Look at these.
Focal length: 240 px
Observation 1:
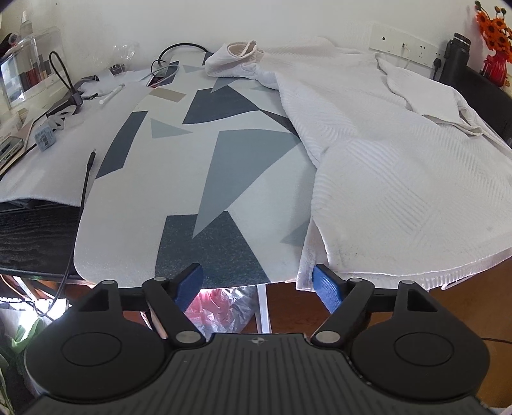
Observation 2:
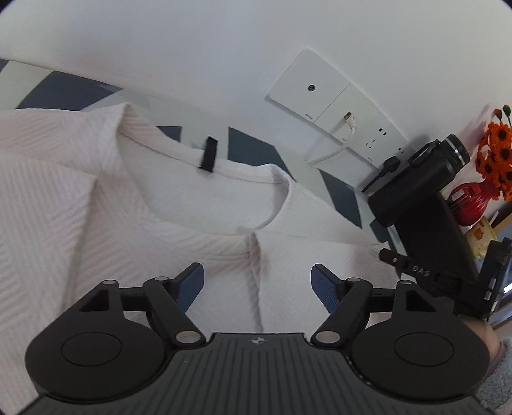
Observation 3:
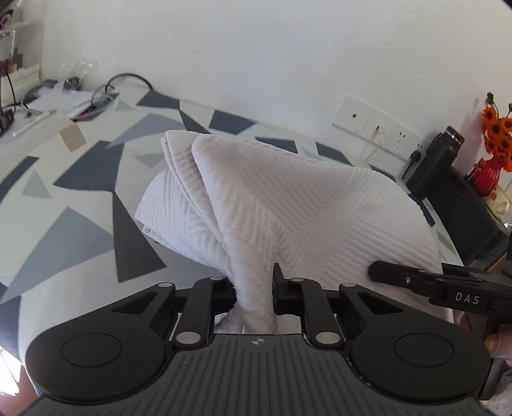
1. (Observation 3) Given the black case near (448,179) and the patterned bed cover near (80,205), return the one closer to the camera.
the patterned bed cover
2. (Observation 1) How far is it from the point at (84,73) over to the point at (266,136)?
64.7 centimeters
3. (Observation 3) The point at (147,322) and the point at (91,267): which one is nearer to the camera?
the point at (147,322)
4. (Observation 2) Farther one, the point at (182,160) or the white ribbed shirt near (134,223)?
the point at (182,160)
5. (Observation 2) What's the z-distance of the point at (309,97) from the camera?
31.2 centimeters
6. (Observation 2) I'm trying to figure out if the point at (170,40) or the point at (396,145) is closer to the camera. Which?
the point at (170,40)
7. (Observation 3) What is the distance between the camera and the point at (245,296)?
10.1 centimeters
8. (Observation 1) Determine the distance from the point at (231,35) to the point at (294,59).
18.4 centimeters
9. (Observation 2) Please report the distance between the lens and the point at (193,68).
25.5 centimeters
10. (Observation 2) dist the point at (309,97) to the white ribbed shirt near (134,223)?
28.6 centimeters
